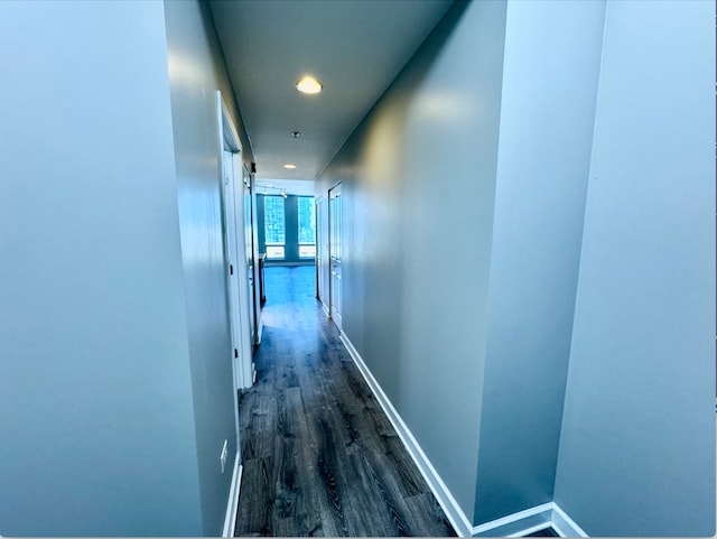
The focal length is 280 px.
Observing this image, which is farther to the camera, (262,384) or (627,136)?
(262,384)

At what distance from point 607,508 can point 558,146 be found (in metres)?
1.52

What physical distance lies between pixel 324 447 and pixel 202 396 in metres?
1.22

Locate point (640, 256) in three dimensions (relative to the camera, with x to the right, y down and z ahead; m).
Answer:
(1.03, -0.05, 1.04)

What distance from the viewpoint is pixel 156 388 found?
34.9 inches

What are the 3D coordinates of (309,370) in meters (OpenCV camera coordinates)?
(-0.52, 1.09, 3.04)

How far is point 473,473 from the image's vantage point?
1284mm

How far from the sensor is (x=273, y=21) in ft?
4.66

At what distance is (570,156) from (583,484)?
1.46m

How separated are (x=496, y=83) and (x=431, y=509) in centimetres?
202

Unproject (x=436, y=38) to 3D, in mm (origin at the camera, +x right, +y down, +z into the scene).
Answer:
(408, -1210, 1482)

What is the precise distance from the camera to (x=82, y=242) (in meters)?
0.80

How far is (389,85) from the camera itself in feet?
6.87

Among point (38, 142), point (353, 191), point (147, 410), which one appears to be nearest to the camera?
point (38, 142)

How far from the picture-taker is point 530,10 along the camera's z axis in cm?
104

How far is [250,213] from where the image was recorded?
3.15m

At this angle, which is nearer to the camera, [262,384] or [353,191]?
[262,384]

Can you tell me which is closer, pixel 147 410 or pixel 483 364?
pixel 147 410

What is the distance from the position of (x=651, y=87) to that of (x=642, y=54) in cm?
14

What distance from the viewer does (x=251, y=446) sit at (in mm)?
1935

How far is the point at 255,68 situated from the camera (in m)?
1.84

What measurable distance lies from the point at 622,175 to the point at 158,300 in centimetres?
170

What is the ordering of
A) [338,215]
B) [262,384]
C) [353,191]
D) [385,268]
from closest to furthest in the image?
[385,268], [262,384], [353,191], [338,215]
